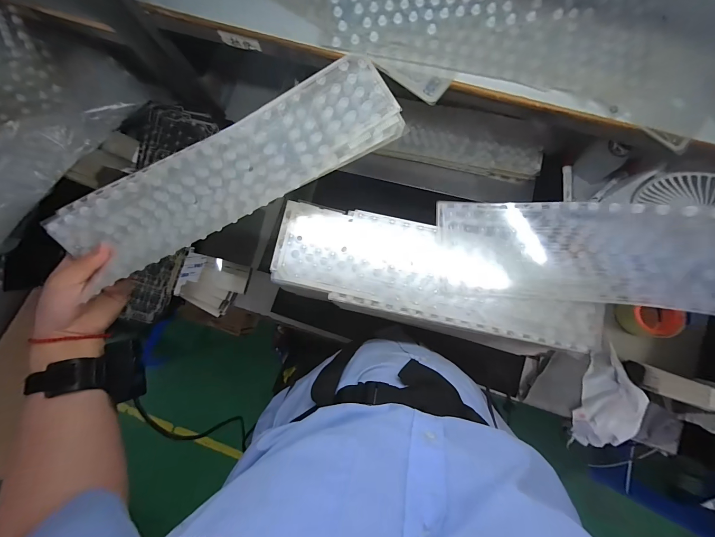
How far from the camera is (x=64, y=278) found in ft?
1.186

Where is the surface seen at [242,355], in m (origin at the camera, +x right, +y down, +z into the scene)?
(-0.496, 0.373, 1.323)

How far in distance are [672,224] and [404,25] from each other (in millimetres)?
375

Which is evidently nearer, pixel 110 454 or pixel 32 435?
pixel 32 435

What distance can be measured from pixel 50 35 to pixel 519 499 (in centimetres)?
93.9

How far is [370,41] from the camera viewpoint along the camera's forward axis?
389 mm

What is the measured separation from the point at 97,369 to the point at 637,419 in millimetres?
830

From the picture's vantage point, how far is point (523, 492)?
0.759ft

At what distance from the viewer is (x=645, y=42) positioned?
1.217 feet

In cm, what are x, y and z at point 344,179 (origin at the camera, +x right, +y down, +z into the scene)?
(-2.8, -18.6, 64.5)

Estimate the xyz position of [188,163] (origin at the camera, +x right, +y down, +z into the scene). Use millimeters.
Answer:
(-202, -126, 368)

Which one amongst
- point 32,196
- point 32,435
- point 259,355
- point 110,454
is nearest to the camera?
point 32,435

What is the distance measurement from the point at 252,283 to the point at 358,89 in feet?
1.395

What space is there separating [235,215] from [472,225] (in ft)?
0.945

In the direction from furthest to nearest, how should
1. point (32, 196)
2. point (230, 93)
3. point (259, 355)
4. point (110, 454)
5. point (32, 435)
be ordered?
point (259, 355)
point (230, 93)
point (32, 196)
point (110, 454)
point (32, 435)

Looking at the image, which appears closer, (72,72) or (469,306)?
(469,306)

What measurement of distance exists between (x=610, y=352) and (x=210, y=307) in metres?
0.735

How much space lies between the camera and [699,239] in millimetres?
305

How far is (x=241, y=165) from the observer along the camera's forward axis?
0.357 m

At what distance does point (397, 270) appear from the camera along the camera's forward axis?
0.403 metres

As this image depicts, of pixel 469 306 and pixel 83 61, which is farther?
pixel 83 61

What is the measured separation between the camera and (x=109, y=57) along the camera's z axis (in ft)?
2.028

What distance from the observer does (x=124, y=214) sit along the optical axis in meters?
0.373
